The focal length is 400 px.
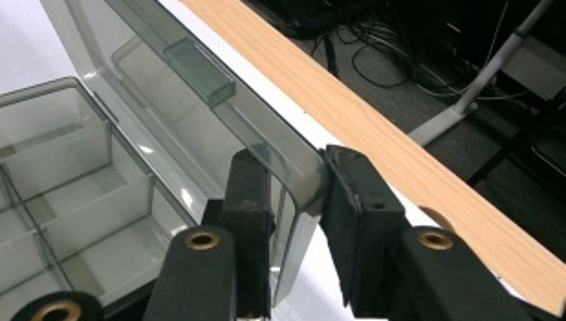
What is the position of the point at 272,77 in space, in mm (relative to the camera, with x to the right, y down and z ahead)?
(-12, -88, 425)

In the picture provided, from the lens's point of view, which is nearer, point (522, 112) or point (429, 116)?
point (429, 116)

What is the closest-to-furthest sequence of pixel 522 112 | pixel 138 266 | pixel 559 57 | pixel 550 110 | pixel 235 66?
pixel 138 266, pixel 235 66, pixel 550 110, pixel 559 57, pixel 522 112

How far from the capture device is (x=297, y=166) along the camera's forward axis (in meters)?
0.095

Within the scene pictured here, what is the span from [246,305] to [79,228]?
0.552ft

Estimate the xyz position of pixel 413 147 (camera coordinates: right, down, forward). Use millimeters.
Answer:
(132, -13, 414)

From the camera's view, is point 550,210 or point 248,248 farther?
point 550,210

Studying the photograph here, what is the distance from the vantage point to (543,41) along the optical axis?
1.410 m

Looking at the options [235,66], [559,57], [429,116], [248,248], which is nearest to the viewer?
[248,248]

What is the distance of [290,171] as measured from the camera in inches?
3.72

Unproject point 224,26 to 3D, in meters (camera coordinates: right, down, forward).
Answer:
(-0.069, -0.158, 0.464)

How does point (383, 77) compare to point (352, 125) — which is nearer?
point (352, 125)

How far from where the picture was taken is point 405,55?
185.7cm

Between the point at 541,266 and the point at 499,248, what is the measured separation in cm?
3.9

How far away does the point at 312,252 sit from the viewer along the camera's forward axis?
0.894 feet

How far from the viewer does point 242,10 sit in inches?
19.64

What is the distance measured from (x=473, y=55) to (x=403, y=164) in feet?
5.431

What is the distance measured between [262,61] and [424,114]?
51.79 inches

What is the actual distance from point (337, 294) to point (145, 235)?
0.418 feet

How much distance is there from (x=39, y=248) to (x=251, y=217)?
0.171 metres

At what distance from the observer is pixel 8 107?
0.776 ft

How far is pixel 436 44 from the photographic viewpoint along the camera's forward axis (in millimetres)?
1869

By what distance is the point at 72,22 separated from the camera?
208mm
